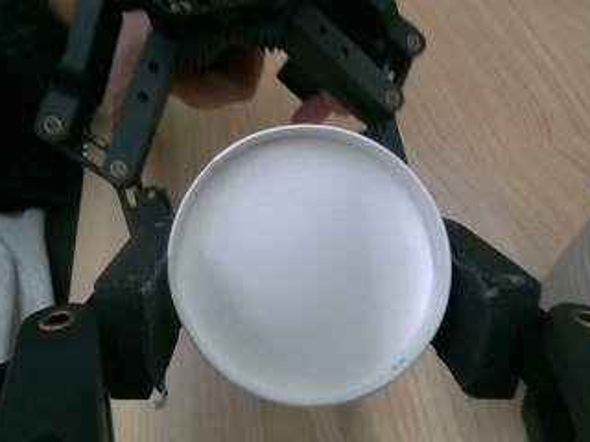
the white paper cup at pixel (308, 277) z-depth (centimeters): 7.8
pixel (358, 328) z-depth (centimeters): 7.7
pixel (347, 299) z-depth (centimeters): 7.8
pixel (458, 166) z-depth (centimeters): 23.8
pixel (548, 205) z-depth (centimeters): 21.5
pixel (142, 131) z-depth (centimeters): 11.9
